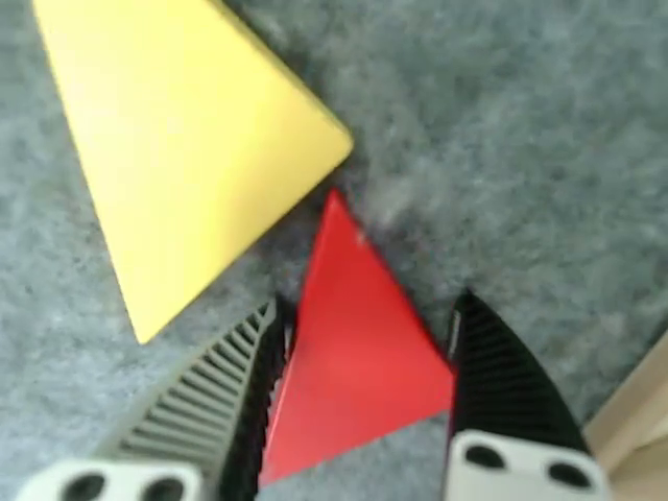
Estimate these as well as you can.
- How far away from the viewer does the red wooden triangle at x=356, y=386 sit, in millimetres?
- 127 millimetres
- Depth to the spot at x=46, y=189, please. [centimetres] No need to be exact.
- 10 centimetres
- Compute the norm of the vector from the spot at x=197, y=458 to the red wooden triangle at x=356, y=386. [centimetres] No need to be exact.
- 6 centimetres
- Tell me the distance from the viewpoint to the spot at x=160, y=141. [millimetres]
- 86 millimetres
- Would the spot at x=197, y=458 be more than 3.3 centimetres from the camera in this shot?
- yes
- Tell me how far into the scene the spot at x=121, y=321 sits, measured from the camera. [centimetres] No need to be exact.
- 12 centimetres
